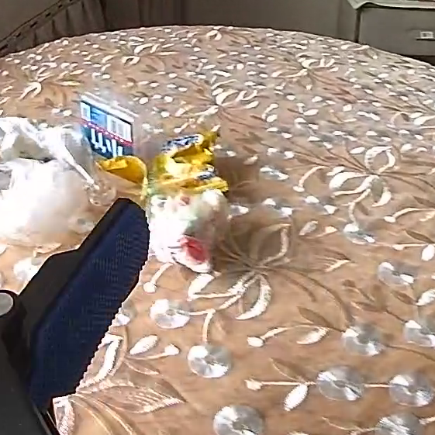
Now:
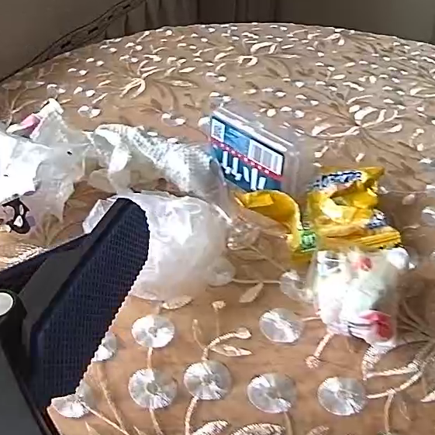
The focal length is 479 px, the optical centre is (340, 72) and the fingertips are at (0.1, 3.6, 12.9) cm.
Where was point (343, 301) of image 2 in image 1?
[165, 232]
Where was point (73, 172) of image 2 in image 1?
out of view
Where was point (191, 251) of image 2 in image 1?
[56, 204]
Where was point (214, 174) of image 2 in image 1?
[84, 149]
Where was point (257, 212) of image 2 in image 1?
[115, 175]
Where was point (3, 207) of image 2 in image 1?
out of view
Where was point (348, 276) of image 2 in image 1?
[170, 212]
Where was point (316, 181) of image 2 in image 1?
[163, 146]
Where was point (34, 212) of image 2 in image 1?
out of view
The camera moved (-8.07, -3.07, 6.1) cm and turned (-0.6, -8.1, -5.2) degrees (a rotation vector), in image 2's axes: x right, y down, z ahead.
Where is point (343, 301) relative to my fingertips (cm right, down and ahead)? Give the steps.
Match in image 1: (165, 232)
Lens distortion: too large to triangulate
Depth by eye: about 22.8 cm
Right of the camera: about 0.2 cm
Down from the camera: about 11.9 cm
Offset = (right, down, depth) - fingertips = (0.2, 11.9, 22.8) - (0.1, 3.6, 12.9) = (0.1, 8.3, 9.9) cm
If I closed now, would that point be between the fingertips? no
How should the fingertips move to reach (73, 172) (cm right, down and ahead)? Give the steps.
Match in image 1: out of view, so can't triangulate
Depth by eye: about 27.1 cm
Right of the camera: about -17.3 cm
Down from the camera: about 6.5 cm
Offset = (right, down, depth) - fingertips = (-17.3, 6.5, 27.1) - (0.1, 3.6, 12.9) = (-17.4, 2.9, 14.2) cm
If I closed now, would that point be between the fingertips? no
